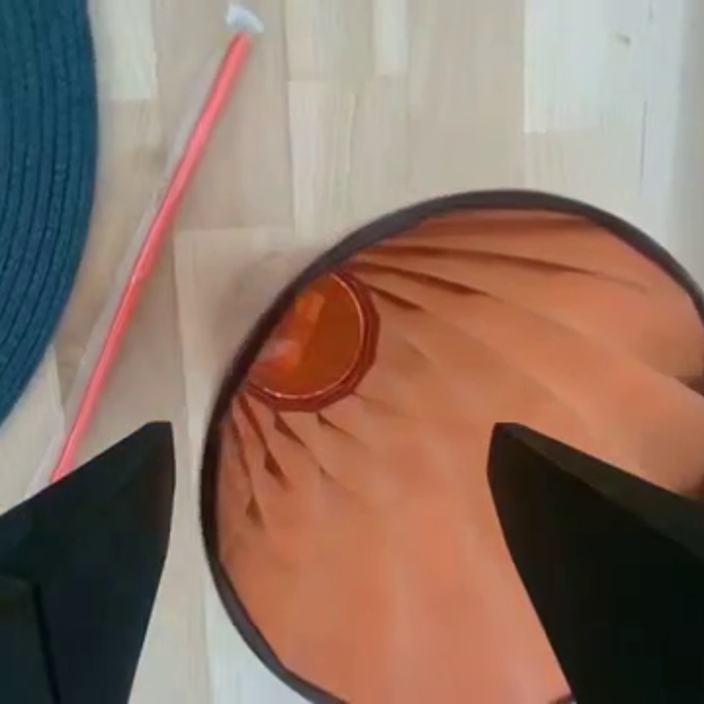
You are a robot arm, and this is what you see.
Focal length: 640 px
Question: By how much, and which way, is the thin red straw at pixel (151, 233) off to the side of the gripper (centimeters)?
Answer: 5.3 centimeters left.

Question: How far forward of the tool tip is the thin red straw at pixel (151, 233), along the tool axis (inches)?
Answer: 5.8 inches.

